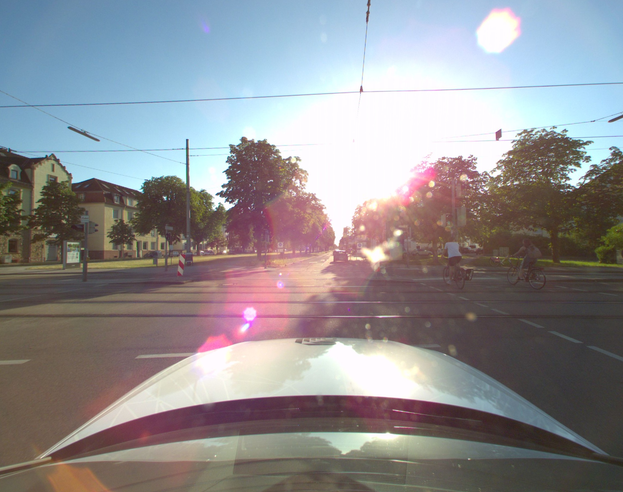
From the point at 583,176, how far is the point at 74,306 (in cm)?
3008

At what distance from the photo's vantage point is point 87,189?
5200 cm

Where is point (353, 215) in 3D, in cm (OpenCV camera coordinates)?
(717, -519, 4341)

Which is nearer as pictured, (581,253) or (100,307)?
(100,307)

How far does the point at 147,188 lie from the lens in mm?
47601

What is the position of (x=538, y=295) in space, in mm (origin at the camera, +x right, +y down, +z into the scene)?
(6746, 1442, 7562)

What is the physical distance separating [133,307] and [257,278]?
7018 mm

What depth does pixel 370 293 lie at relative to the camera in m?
8.17

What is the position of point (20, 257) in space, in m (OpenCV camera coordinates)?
(-42.74, 1.58, 37.53)

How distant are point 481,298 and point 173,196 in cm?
5231

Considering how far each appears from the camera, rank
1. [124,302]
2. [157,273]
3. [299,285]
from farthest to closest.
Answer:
[157,273] → [299,285] → [124,302]

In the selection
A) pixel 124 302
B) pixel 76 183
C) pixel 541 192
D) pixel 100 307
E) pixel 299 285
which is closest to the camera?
pixel 100 307

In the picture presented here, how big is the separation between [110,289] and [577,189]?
3104cm

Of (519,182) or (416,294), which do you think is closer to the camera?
(416,294)

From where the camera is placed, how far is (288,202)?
93.0 feet

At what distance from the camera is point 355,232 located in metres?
44.7

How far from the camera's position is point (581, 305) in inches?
240

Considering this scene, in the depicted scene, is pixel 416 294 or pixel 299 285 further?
pixel 299 285

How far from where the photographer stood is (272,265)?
23537 mm

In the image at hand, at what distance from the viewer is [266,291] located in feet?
28.9

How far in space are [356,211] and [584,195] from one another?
2694cm

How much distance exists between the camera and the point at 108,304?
6945mm

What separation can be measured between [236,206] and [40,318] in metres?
21.2
